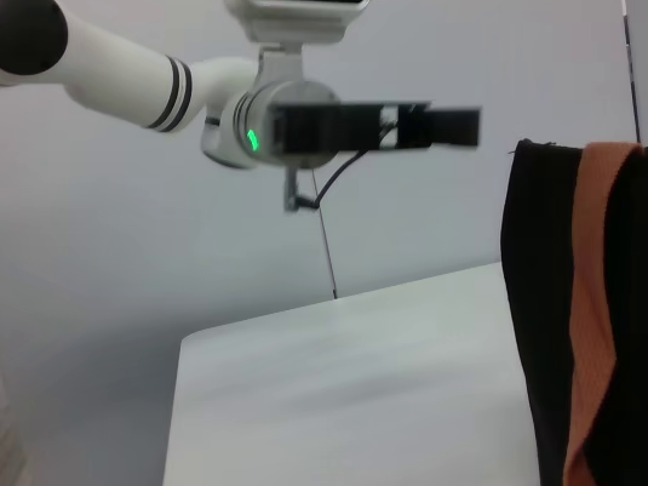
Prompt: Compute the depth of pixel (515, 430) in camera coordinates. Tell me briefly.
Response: The distance from the camera to pixel (515, 430) is 0.50 m.

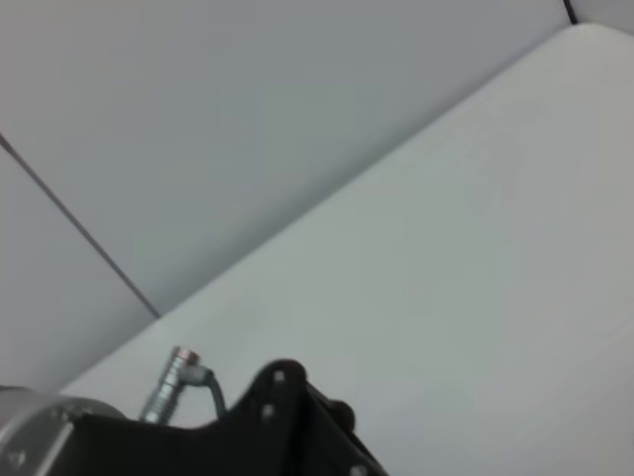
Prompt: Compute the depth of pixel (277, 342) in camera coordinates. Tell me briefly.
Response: The distance from the camera to pixel (277, 342) is 0.63 m.

